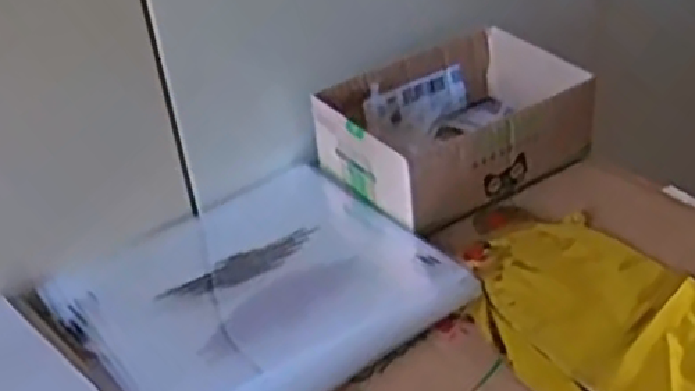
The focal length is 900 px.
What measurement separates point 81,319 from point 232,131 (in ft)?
0.658

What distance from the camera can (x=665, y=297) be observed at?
1.866 feet

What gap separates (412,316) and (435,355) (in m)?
0.033

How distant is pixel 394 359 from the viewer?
564mm

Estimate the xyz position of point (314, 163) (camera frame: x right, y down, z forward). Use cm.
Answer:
(-2.6, -2.6, 74.2)

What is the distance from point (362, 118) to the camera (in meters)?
0.699

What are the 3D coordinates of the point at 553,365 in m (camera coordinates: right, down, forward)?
(0.126, 0.104, 0.539)

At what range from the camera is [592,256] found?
0.620m

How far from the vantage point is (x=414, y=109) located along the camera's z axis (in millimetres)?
754

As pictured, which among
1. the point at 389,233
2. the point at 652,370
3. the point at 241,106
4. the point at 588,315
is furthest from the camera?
the point at 241,106

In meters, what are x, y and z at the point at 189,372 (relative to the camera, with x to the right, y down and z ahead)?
(-0.094, 0.107, 0.550)

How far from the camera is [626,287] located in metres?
0.589

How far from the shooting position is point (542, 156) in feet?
2.225

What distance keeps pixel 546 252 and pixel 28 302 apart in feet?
1.164

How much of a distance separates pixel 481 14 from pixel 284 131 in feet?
1.678

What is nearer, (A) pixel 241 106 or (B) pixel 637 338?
(B) pixel 637 338

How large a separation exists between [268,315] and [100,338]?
10.5 cm

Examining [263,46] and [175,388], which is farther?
[263,46]

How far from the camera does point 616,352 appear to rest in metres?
0.540

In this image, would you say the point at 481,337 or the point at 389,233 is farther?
the point at 389,233

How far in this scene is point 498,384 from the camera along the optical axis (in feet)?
1.749

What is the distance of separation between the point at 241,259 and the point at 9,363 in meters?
0.161

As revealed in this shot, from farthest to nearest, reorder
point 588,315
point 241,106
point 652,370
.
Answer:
point 241,106, point 588,315, point 652,370
